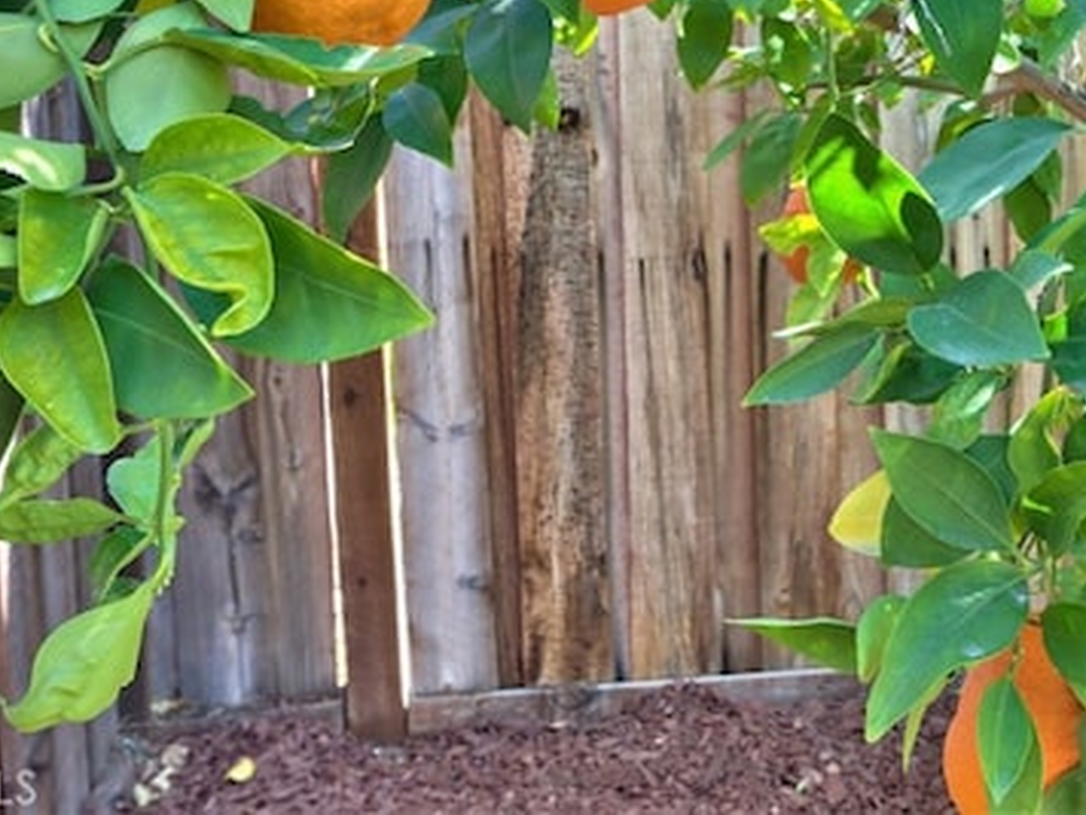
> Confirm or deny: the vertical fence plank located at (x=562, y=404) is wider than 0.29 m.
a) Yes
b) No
b
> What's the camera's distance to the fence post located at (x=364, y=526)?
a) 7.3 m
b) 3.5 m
b
